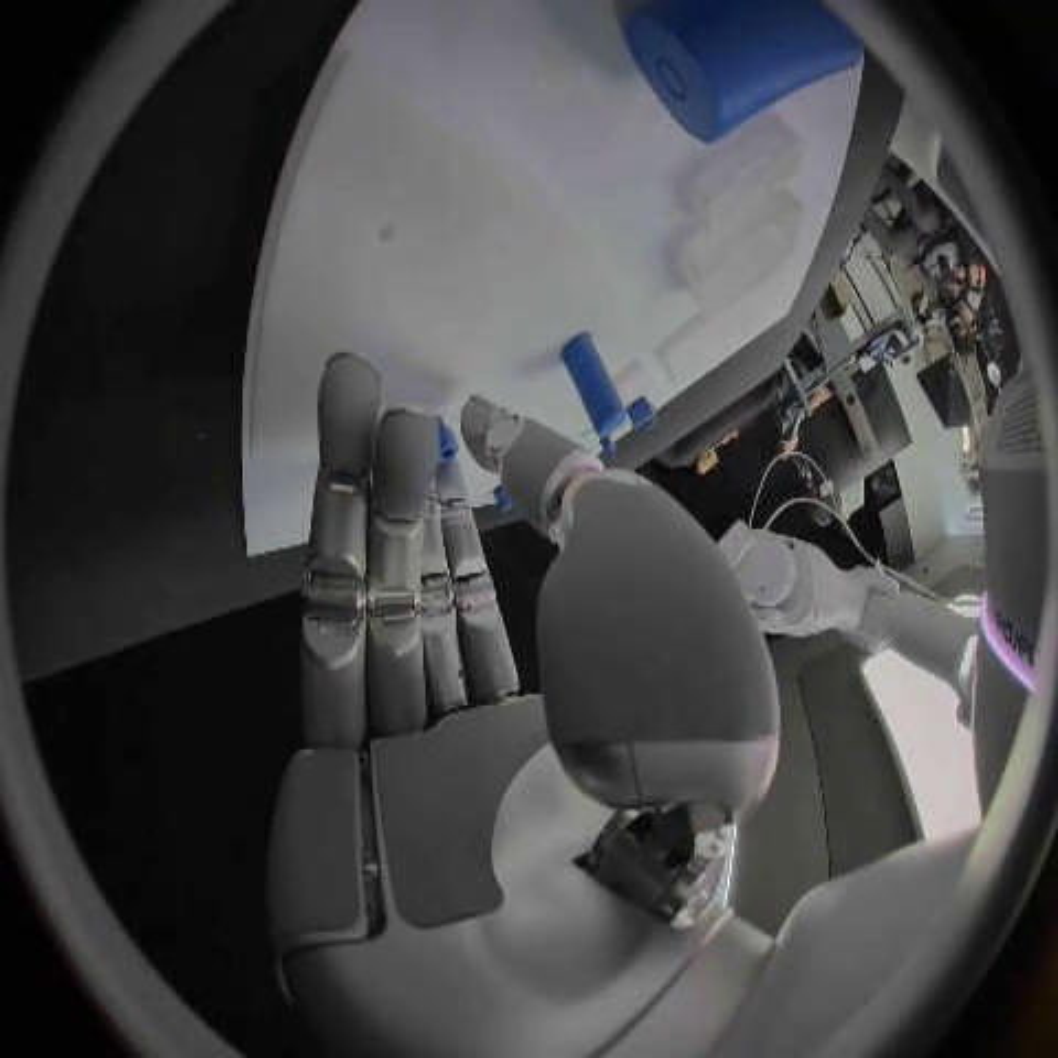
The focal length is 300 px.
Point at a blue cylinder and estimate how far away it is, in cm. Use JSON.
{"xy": [596, 391], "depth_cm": 12.3}
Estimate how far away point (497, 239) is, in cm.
7.3
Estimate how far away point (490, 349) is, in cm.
11.7
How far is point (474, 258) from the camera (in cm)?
7.6
